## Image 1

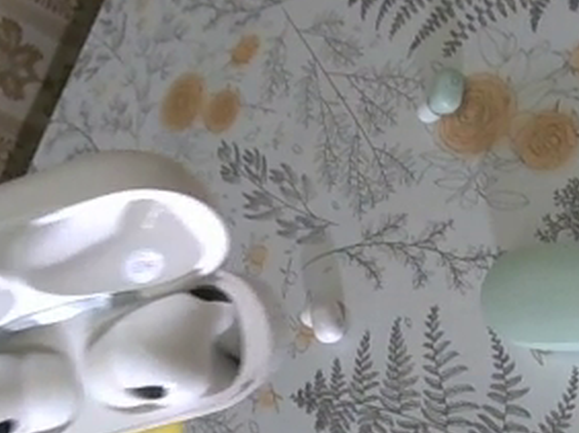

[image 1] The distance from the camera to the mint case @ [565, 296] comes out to 0.294 m.
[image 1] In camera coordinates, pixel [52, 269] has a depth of 0.112 m.
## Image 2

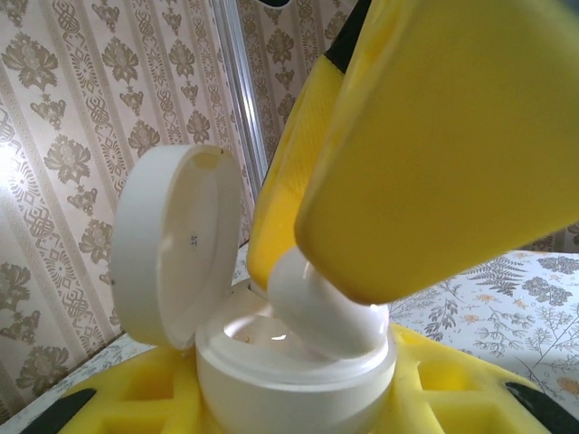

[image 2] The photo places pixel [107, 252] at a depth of 0.582 m.
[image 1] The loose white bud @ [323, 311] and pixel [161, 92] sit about 0.224 m from each other.
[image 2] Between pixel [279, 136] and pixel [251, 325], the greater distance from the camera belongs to pixel [279, 136].
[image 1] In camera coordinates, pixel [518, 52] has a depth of 0.373 m.
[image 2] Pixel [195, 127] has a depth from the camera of 0.744 m.
